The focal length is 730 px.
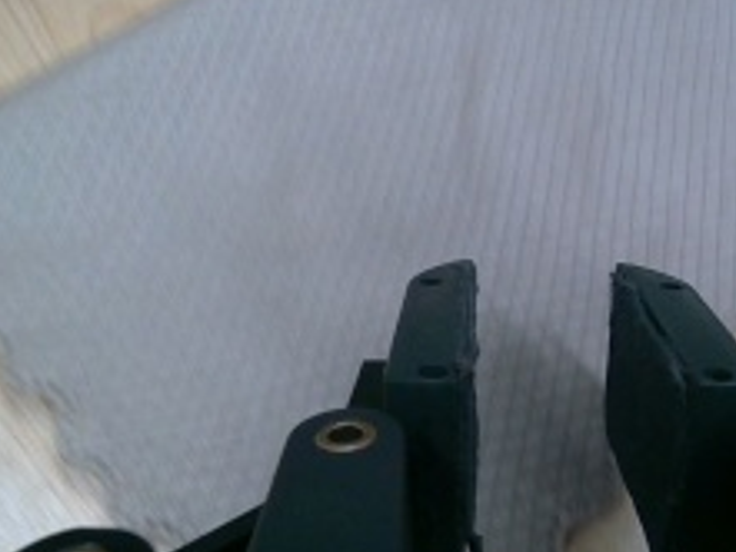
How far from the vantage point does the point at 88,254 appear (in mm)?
133

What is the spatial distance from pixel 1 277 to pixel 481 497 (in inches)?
3.47

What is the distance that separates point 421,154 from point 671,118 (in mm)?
50

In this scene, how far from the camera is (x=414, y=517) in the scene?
73mm

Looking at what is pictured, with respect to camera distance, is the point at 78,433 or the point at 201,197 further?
the point at 201,197

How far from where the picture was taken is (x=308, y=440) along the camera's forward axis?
6.9cm

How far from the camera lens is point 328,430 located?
70 millimetres

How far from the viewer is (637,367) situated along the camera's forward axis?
80mm

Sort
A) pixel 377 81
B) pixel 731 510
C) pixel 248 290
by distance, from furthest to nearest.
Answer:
pixel 377 81 > pixel 248 290 > pixel 731 510

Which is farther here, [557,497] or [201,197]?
[201,197]

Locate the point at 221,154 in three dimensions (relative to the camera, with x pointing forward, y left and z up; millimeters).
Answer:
(141, 26, 22)

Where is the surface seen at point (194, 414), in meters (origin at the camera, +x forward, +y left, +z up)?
(0.115, 0.026, -0.021)

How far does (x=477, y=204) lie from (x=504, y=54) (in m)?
0.038

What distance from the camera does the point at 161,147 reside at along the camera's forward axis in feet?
0.472

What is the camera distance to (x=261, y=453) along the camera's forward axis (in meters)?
0.111

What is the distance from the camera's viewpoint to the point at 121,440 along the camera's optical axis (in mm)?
115

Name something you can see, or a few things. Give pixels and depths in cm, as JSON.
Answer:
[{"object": "cloth", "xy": [447, 138], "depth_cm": 13.8}]

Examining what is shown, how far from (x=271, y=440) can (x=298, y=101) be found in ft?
0.224
